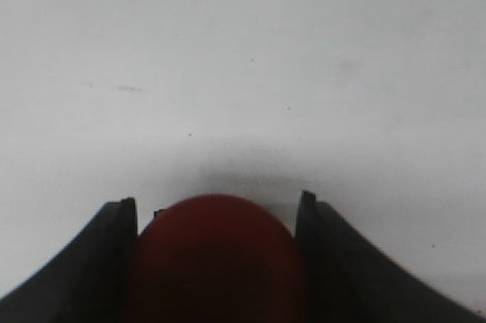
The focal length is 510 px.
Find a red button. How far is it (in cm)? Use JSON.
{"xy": [218, 285], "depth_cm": 9.8}
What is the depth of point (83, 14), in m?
0.199
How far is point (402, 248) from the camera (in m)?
0.182
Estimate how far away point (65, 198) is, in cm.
18.3
